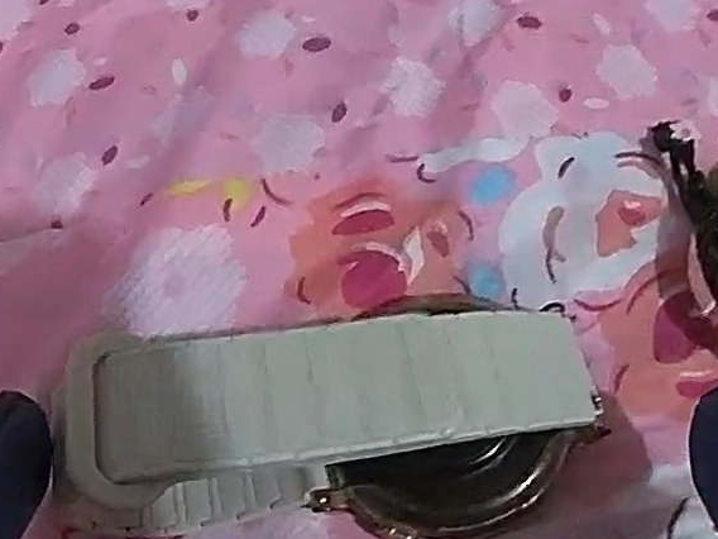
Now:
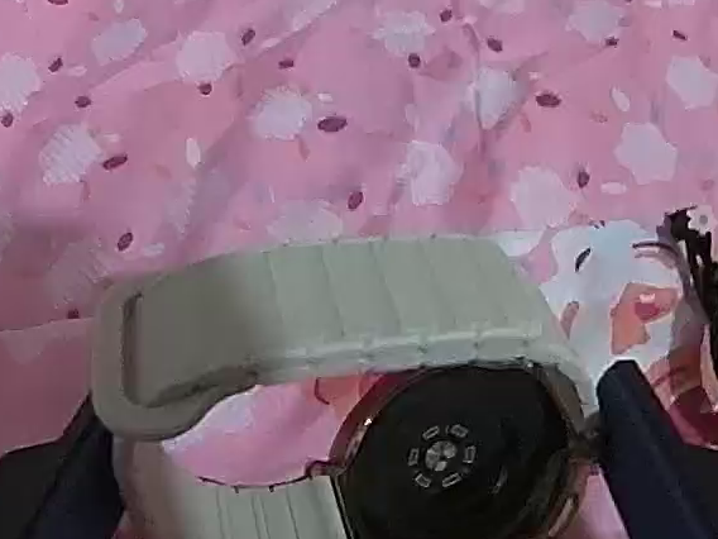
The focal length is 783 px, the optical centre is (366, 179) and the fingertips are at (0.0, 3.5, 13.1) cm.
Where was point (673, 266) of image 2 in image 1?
[657, 176]
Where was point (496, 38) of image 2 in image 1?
out of view
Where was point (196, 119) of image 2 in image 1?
[183, 42]
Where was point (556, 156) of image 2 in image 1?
[538, 73]
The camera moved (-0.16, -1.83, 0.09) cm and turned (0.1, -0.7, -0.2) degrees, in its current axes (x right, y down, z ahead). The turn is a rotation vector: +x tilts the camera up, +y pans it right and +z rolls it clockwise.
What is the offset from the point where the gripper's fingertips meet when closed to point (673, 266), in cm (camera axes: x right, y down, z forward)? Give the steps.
Match in image 1: (657, 176)
Lens distortion: large, but it has little effect on this depth
Corrected for the turn = (657, 176) rotated by (-0.1, 0.7, 0.2) degrees = (668, 178)
Parallax in y = 178 - 266 = -88 px
Pixels from centre = 178 - 179 = -1 px
Depth = (focal length × move down - pixels from centre × move ahead) / parallax = (783 × (-1.83) - (-1) × 0.09) / (-88) = (-1432.89 - (-0.09)) / (-88) = -1432.8 / (-88) = 16.3 cm
Right of the camera ≈ 6.7 cm
Down from the camera ≈ 1.9 cm
Offset = (right, down, depth) - fingertips = (6.7, 1.9, 16.3) - (0.0, 3.5, 13.1) = (6.7, -1.6, 3.2) cm
Would closing now pinch that exact spot? no
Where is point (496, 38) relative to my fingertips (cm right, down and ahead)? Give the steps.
Match in image 1: out of view, so can't triangulate
Estimated depth ≈ 19.4 cm
Right of the camera = (x - centre x) × depth / focal length = (496 - 366) × 19.4 / 783 = 3.2 cm
Down from the camera = (y - centre y) × depth / focal length = (38 - 179) × 19.4 / 783 = -3.5 cm
Offset = (right, down, depth) - fingertips = (3.2, -3.5, 19.4) - (0.0, 3.5, 13.1) = (3.2, -7.0, 6.3) cm
Would closing now pinch that exact spot? no
